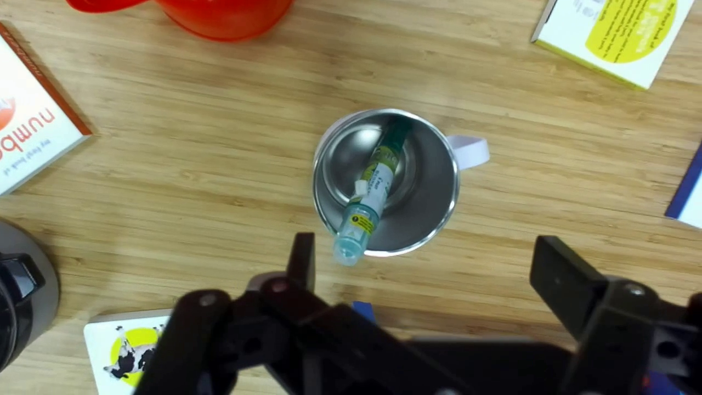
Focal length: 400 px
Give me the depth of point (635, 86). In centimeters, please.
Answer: That's 32.4 cm.
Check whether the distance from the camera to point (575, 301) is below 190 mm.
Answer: yes
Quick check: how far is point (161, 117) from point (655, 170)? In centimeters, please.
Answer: Around 41.2 cm.
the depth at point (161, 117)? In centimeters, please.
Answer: I'd say 31.3 cm.
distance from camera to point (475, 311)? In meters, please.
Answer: I'd estimate 0.362 m.
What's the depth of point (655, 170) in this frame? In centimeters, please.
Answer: It's 34.7 cm away.
